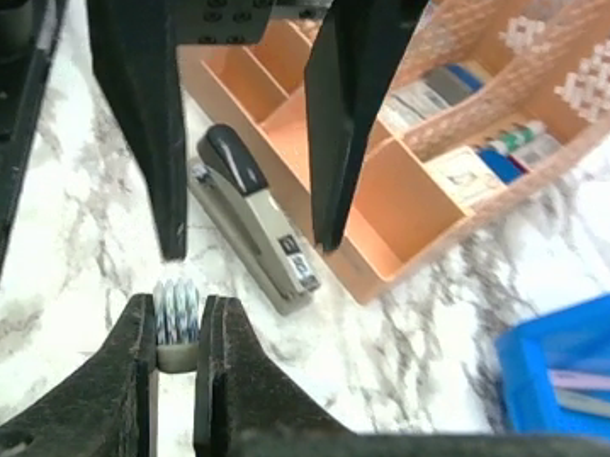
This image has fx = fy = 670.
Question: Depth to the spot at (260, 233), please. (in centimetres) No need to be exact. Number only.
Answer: 50

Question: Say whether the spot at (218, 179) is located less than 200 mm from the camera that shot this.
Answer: No

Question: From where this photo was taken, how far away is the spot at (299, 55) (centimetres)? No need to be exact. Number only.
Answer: 56

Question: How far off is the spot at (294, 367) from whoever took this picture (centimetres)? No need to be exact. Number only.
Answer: 49

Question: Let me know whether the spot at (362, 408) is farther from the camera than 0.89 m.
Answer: No

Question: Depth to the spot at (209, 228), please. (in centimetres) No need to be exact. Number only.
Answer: 53

